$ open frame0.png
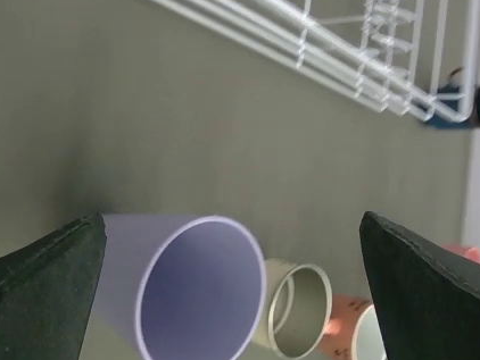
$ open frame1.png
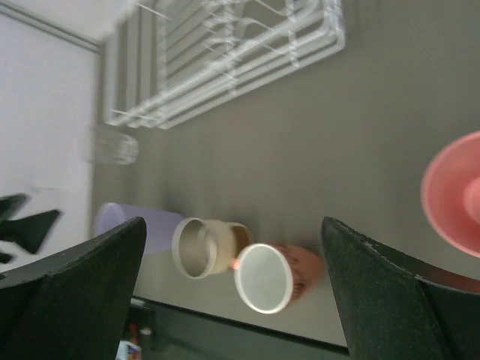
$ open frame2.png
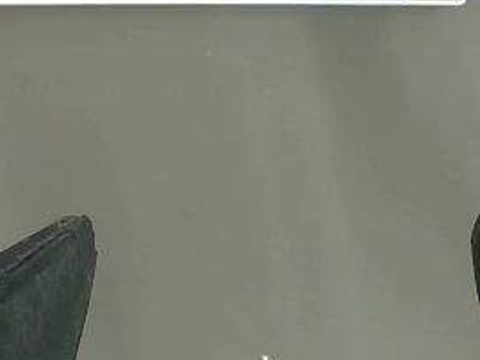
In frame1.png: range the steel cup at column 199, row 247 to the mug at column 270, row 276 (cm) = 12.2
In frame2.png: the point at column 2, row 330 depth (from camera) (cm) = 10.6
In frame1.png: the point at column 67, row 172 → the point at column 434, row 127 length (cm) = 88.8
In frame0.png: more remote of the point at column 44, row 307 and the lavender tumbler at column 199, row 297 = lavender tumbler at column 199, row 297
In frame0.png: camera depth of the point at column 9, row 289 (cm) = 8.7
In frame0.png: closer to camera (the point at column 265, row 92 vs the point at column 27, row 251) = point at column 27, row 251
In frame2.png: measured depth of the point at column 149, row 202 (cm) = 35.2
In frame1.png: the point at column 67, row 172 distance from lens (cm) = 84.2
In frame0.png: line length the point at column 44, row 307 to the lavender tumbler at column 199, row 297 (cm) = 19.4
